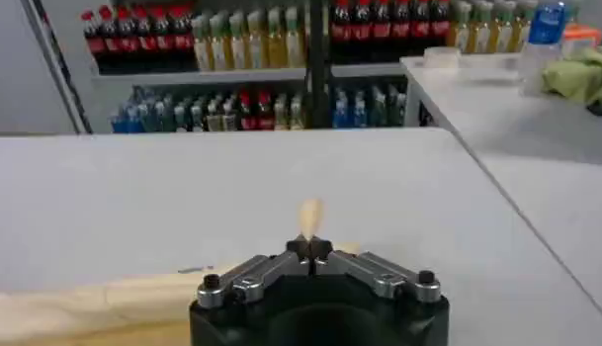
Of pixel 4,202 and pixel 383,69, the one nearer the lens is pixel 4,202.
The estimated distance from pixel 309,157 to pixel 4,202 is 43 centimeters.
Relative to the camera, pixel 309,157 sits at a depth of 51 centimeters.
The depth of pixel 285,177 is 46 centimeters.
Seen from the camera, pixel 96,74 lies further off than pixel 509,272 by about 105 centimeters.
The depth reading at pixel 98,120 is 167 centimeters.
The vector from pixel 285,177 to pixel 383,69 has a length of 95 centimeters.
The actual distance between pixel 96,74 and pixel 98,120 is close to 39 centimeters.
